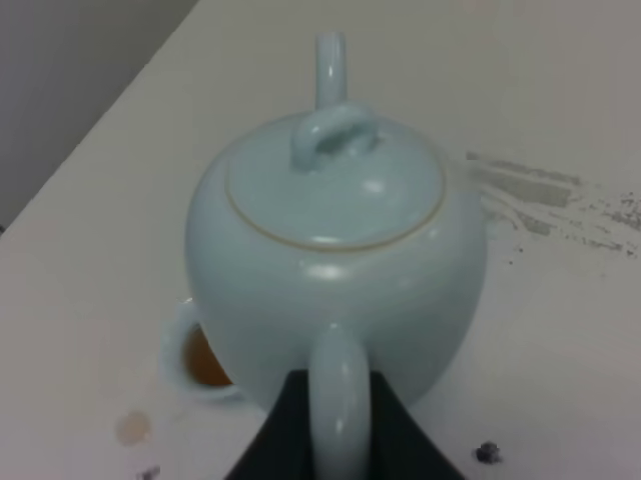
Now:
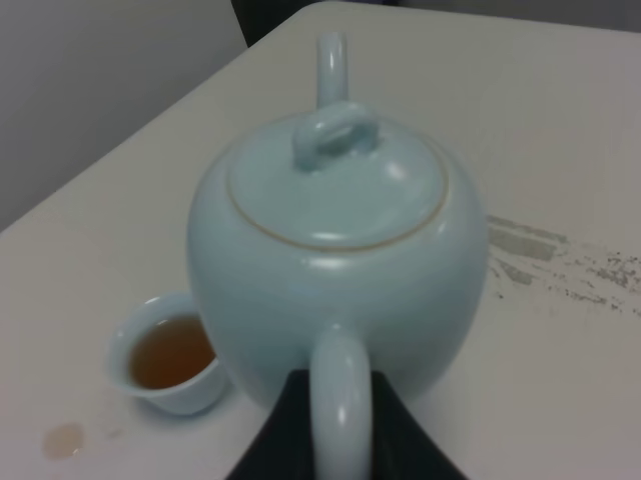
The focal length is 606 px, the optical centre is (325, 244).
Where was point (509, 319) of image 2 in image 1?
[529, 273]
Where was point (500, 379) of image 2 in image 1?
[525, 336]
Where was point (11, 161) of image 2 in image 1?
[5, 124]
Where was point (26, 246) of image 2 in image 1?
[48, 229]
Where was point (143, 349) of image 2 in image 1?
[193, 346]
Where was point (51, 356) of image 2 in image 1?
[101, 345]
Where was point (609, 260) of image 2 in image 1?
[622, 202]
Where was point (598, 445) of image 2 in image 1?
[619, 394]
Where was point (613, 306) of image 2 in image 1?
[628, 252]
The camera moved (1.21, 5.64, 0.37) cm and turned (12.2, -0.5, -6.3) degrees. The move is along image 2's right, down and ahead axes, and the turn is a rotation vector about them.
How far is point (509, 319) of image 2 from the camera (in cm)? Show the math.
In image 1: (529, 273)
Lens distortion: small
With the camera's turn undone = (529, 273) rotated by (-12.2, 0.5, 6.3) degrees = (531, 430)
Parallax in y = 430 - 319 = 111 px
Pixels from centre = 430 - 244 = 186 px
Depth = (focal length * move down - pixels from centre * move ahead) / parallax = (606 * 5.64 - 186 * 0.37) / 111 = (3417.84 - 68.82) / 111 = 3349.02 / 111 = 30.2 cm
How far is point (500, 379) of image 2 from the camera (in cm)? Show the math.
In image 1: (525, 336)
Lens distortion: small
With the camera's turn undone = (525, 336) rotated by (-12.2, 0.5, 6.3) degrees = (524, 499)
Parallax in y = 499 - 379 = 120 px
Pixels from centre = 499 - 244 = 255 px
Depth = (focal length * move down - pixels from centre * move ahead) / parallax = (606 * 5.64 - 255 * 0.37) / 120 = (3417.84 - 94.35) / 120 = 3323.49 / 120 = 27.7 cm
